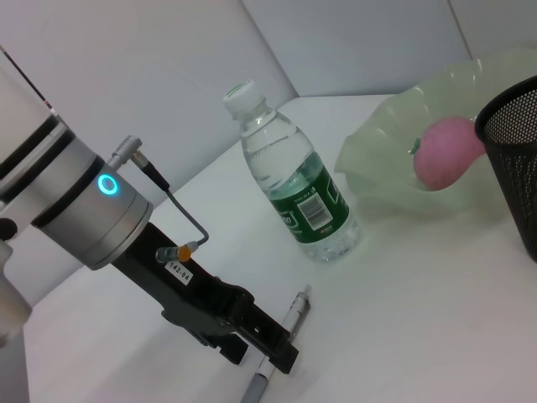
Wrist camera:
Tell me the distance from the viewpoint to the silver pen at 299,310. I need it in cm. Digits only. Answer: 42.9
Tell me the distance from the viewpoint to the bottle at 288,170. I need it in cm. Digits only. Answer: 43.0
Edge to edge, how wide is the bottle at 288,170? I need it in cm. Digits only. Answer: 5.7
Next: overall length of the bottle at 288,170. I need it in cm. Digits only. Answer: 17.7
